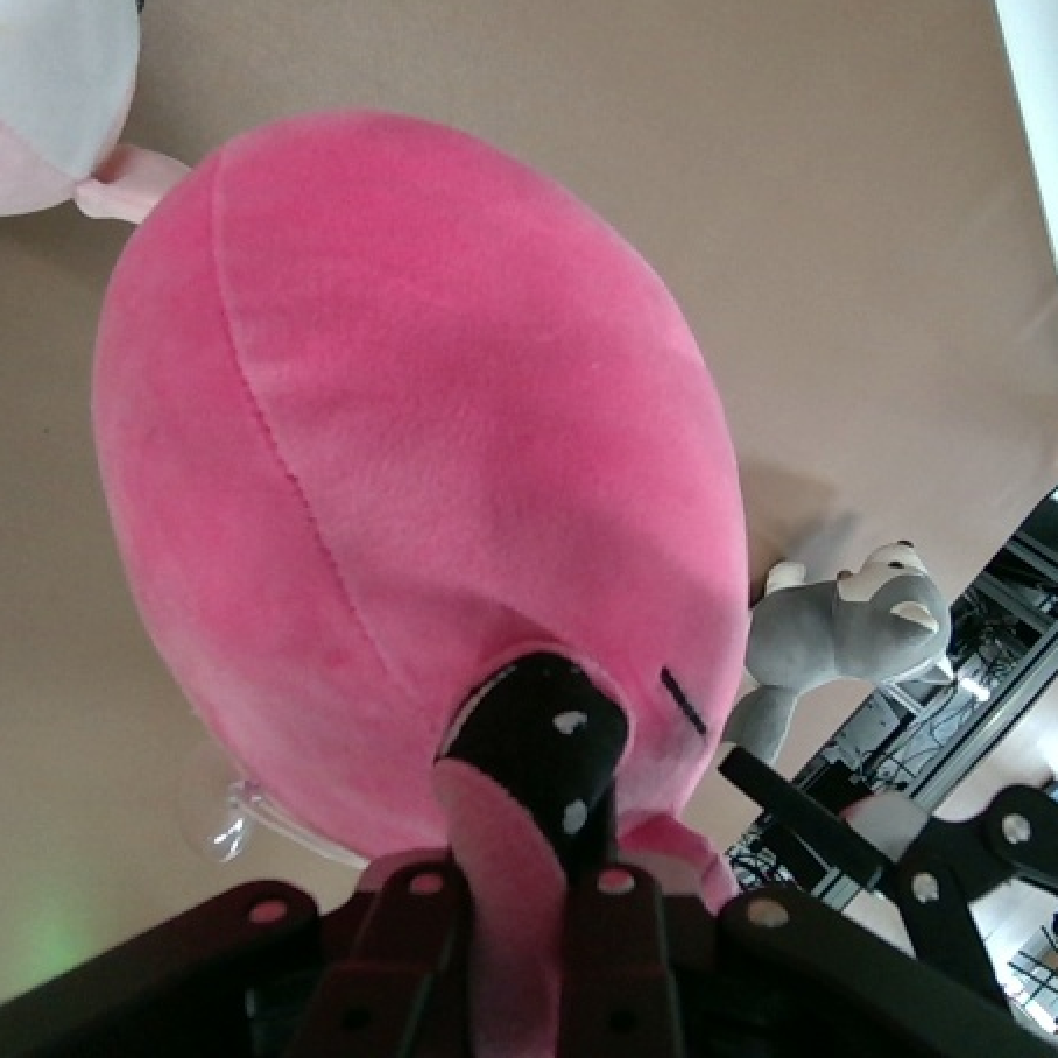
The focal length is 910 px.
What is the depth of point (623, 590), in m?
0.158
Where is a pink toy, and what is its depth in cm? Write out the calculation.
Location: (418, 464)
Edge pixels: (175, 192), (684, 805)
Size in pixels = sqrt((684 - 175)^2 + (805 - 192)^2) = 797 px
Actual size: about 14.5 cm
Depth = focal length * actual size / size in pixels = 910 * 14.5 / 797 = 16.6 cm
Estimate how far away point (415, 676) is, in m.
0.144
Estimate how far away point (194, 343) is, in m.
0.153
